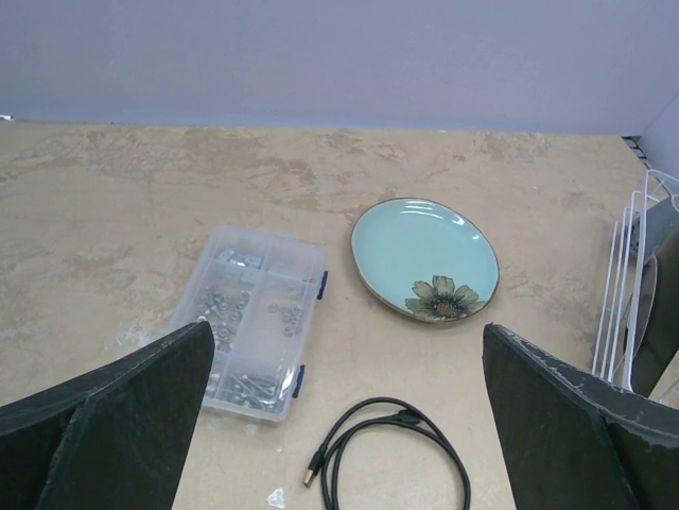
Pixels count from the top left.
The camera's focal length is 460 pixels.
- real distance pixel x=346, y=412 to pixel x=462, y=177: 43.5 cm
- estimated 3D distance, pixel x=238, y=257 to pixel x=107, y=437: 43.3 cm
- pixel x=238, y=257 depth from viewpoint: 51.8 cm
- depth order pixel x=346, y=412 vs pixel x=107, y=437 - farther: pixel x=346, y=412
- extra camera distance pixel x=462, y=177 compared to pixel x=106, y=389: 64.0 cm
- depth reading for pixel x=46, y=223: 55.4 cm
